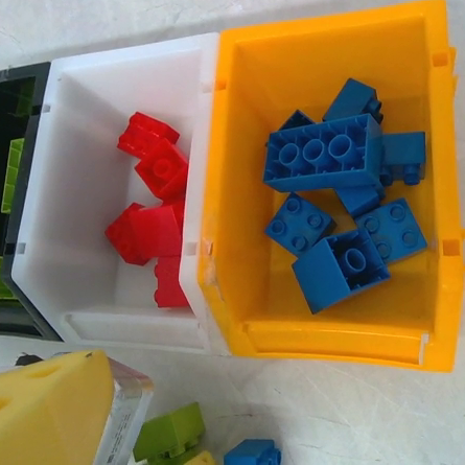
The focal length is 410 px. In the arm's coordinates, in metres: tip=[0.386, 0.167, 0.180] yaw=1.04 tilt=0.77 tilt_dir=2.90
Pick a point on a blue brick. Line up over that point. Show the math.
Blue brick: at (343, 265)
Going straight down, the gripper lands at: (361, 347)
Error right in the image ≈ -0.007 m
Error up in the image ≈ 0.041 m
Image right, in the arm's axes = (cos(yaw), sin(yaw)) = (cos(1.04), sin(1.04)) = (0.506, 0.862)
Image up, in the arm's axes = (-sin(yaw), cos(yaw)) = (-0.862, 0.506)
Move = error right · image right + error up · image up = -0.007 · (0.506, 0.862) + 0.041 · (-0.862, 0.506) = (-0.039, 0.015) m
New position = tip + move = (0.386, 0.167) + (-0.039, 0.015) = (0.347, 0.182) m
Length of the move = √((-0.039)² + 0.015²) = 0.042 m
Lined up to begin with (within 0.02 m)? 0.042 ≥ 0.02, so no
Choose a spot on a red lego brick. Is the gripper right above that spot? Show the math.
Red lego brick: at (145, 131)
Going straight down, the gripper lands at: (361, 347)
Error right in the image ≈ -0.149 m
Error up in the image ≈ 0.149 m
Image right, in the arm's axes = (cos(yaw), sin(yaw)) = (cos(1.04), sin(1.04)) = (0.506, 0.862)
Image up, in the arm's axes = (-sin(yaw), cos(yaw)) = (-0.862, 0.506)
Move = error right · image right + error up · image up = -0.149 · (0.506, 0.862) + 0.149 · (-0.862, 0.506) = (-0.204, -0.053) m
New position = tip + move = (0.386, 0.167) + (-0.204, -0.053) = (0.182, 0.114) m
Length of the move = √((-0.204)² + (-0.053)²) = 0.211 m
Lined up (within 0.02 m)? 0.211 ≥ 0.02, so no
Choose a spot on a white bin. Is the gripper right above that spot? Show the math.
White bin: at (94, 298)
Going straight down, the gripper lands at: (361, 347)
Error right in the image ≈ -0.183 m
Error up in the image ≈ 0.031 m
Image right, in the arm's axes = (cos(yaw), sin(yaw)) = (cos(1.04), sin(1.04)) = (0.506, 0.862)
Image up, in the arm's axes = (-sin(yaw), cos(yaw)) = (-0.862, 0.506)
Move = error right · image right + error up · image up = -0.183 · (0.506, 0.862) + 0.031 · (-0.862, 0.506) = (-0.119, -0.142) m
New position = tip + move = (0.386, 0.167) + (-0.119, -0.142) = (0.267, 0.025) m
Length of the move = √((-0.119)² + (-0.142)²) = 0.185 m
Lined up (within 0.02 m)? 0.185 ≥ 0.02, so no
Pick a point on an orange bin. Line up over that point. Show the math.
Orange bin: at (278, 68)
Going straight down, the gripper lands at: (361, 347)
Error right in the image ≈ -0.038 m
Error up in the image ≈ 0.158 m
Image right, in the arm's axes = (cos(yaw), sin(yaw)) = (cos(1.04), sin(1.04)) = (0.506, 0.862)
Image up, in the arm's axes = (-sin(yaw), cos(yaw)) = (-0.862, 0.506)
Move = error right · image right + error up · image up = -0.038 · (0.506, 0.862) + 0.158 · (-0.862, 0.506) = (-0.155, 0.047) m
New position = tip + move = (0.386, 0.167) + (-0.155, 0.047) = (0.231, 0.214) m
Length of the move = √((-0.155)² + 0.047²) = 0.162 m
Lined up to begin with (within 0.02 m)? 0.162 ≥ 0.02, so no
